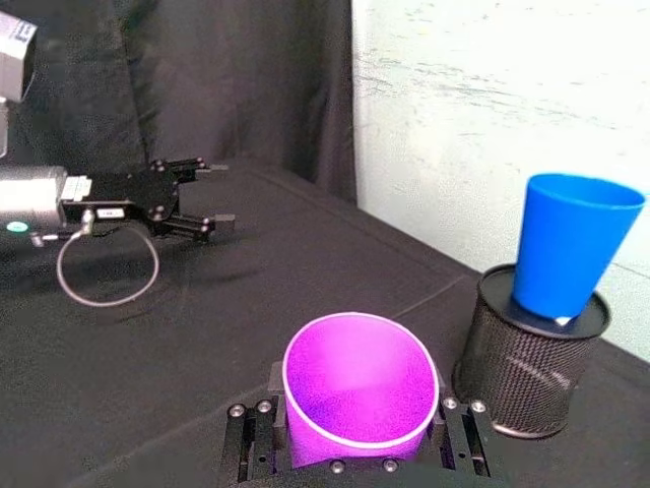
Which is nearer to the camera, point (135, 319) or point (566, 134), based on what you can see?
point (135, 319)

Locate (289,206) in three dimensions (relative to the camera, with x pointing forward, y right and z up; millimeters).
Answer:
(646, -55, 61)

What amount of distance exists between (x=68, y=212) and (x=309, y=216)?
0.336m

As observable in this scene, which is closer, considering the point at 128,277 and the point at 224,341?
the point at 224,341

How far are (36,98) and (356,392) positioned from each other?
2.503ft

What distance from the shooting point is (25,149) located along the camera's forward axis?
67.8 cm

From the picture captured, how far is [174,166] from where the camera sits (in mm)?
417

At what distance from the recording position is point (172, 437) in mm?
282

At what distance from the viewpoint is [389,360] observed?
0.513ft

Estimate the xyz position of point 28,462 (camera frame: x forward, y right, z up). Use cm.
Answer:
(26.5, -19.7, -14.5)

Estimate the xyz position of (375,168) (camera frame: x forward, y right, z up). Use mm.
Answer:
(1025, 131, 195)

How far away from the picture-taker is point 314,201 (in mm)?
668

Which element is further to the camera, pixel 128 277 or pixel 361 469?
pixel 128 277

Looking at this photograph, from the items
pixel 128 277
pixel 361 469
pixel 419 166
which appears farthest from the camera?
pixel 419 166

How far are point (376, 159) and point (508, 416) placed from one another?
80.2 cm

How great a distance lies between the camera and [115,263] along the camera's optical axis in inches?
18.94

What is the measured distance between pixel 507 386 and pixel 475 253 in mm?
583

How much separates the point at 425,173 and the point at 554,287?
0.669 meters

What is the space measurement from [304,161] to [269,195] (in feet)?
1.048

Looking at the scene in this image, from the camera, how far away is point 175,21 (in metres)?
0.740

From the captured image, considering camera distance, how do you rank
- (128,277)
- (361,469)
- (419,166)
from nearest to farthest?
(361,469)
(128,277)
(419,166)

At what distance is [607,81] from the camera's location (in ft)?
1.797

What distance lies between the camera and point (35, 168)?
1.150 feet
